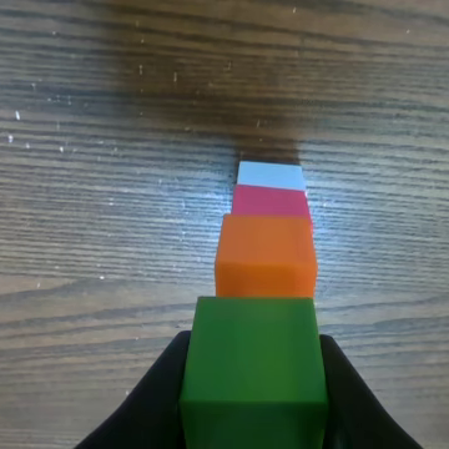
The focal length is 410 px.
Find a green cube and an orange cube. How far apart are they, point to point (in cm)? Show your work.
Green cube: at (255, 397), depth ≈ 7.2 cm
Orange cube: at (266, 263), depth ≈ 10.3 cm
Difference across the image ≈ 2.1 cm
Depth difference = 10.3 - 7.2 = 3.1 cm
Distance = sqrt(difference across the image^2 + depth difference^2) = sqrt(2.1^2 + 3.1^2) = 3.7 cm
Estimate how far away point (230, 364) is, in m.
0.08
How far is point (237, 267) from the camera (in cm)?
10.3
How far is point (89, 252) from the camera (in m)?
0.19
